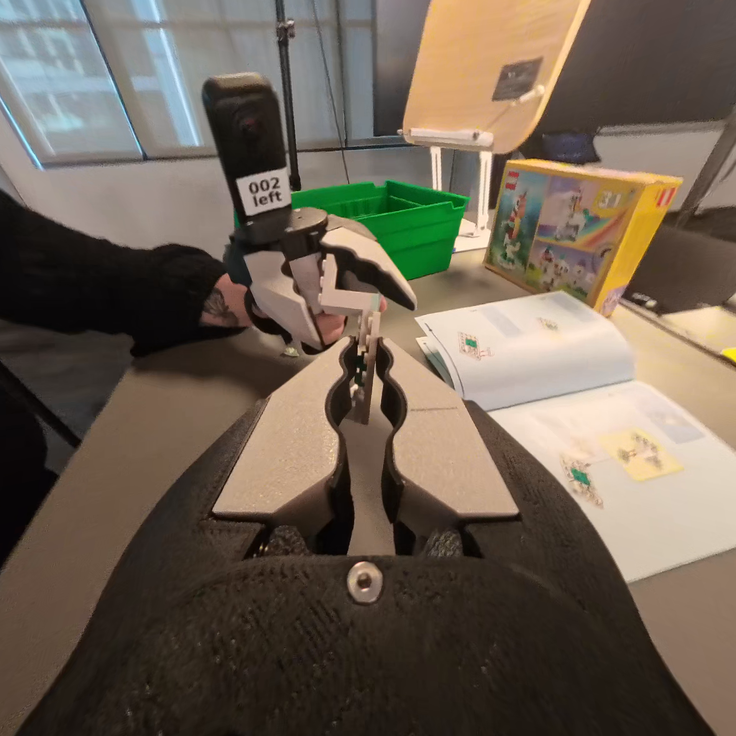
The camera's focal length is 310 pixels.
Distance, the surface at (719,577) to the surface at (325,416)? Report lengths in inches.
~9.3 in
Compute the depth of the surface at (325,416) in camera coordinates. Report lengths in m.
The camera is 0.090 m from the surface at (325,416).
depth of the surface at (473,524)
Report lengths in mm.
Roughly 63 mm.
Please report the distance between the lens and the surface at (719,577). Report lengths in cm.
Roughly 16.6 cm.
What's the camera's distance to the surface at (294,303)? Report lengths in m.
That's 0.162 m.
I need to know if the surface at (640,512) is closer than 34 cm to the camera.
yes
